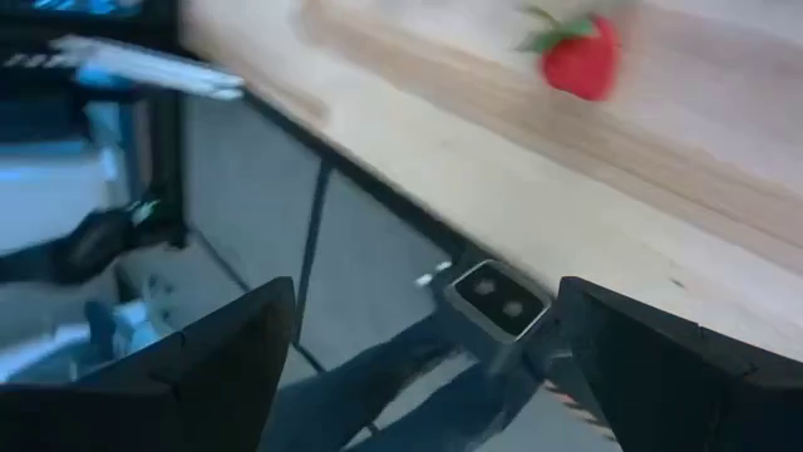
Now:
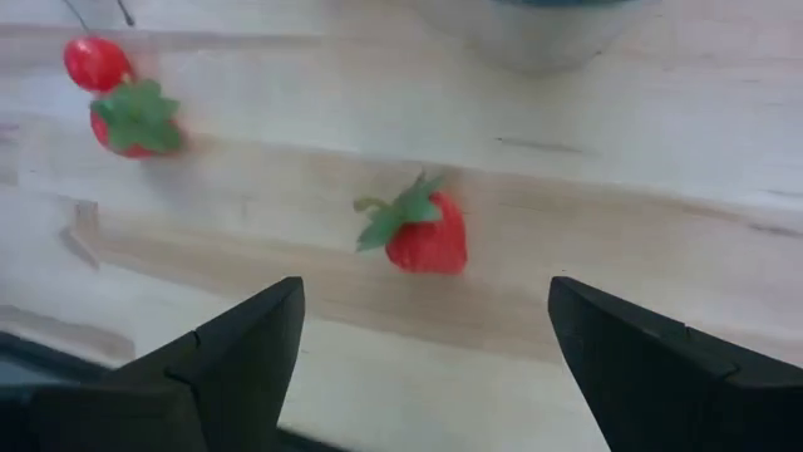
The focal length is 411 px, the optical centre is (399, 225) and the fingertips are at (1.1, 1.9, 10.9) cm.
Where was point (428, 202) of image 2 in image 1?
[588, 20]
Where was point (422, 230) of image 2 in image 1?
[577, 48]
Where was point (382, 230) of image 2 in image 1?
[542, 42]
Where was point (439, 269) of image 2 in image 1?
[580, 92]
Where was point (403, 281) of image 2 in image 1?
[543, 100]
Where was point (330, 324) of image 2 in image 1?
[472, 126]
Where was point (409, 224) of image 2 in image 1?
[567, 39]
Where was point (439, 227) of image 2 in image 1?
[592, 49]
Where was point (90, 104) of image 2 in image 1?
out of view
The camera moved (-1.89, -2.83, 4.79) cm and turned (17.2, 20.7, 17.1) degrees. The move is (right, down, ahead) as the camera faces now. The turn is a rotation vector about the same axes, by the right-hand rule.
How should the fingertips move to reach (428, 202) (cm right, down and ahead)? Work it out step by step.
In image 1: (588, 20)
Lens distortion: small
Without the rotation = (588, 20) rotated by (-17.2, -20.7, -17.1) degrees = (380, 147)
Disparity in y = 147 - 202 = -55 px
Pixels from centre = 147 - 225 = -78 px
Depth = (focal length * move down - pixels from centre * move ahead) / disparity = (411 * (-2.83) - (-78) * 4.79) / (-55) = (-1163.13 - (-373.62)) / (-55) = -789.51 / (-55) = 14.4 cm
Right of the camera = (x - centre x) * depth / focal length = (428 - 399) * 14.4 / 411 = 1.0 cm
Down from the camera = (y - centre y) * depth / focal length = (202 - 225) * 14.4 / 411 = -0.8 cm
Offset = (right, down, depth) - fingertips = (1.0, -0.8, 14.4) - (1.1, 1.9, 10.9) = (-0.1, -2.7, 3.5) cm
Between the fingers? no
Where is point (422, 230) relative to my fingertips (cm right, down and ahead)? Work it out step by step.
In image 1: (577, 48)
Lens distortion: small
Without the rotation = (577, 48) rotated by (-17.2, -20.7, -17.1) degrees = (379, 170)
Disparity in y = 170 - 230 = -60 px
Pixels from centre = 170 - 225 = -55 px
Depth = (focal length * move down - pixels from centre * move ahead) / disparity = (411 * (-2.83) - (-55) * 4.79) / (-60) = (-1163.13 - (-263.45)) / (-60) = -899.68 / (-60) = 15.0 cm
Right of the camera = (x - centre x) * depth / focal length = (422 - 399) * 15.0 / 411 = 0.8 cm
Down from the camera = (y - centre y) * depth / focal length = (230 - 225) * 15.0 / 411 = 0.2 cm
Offset = (right, down, depth) - fingertips = (0.8, 0.2, 15.0) - (1.1, 1.9, 10.9) = (-0.3, -1.7, 4.1) cm
Between the fingers? no
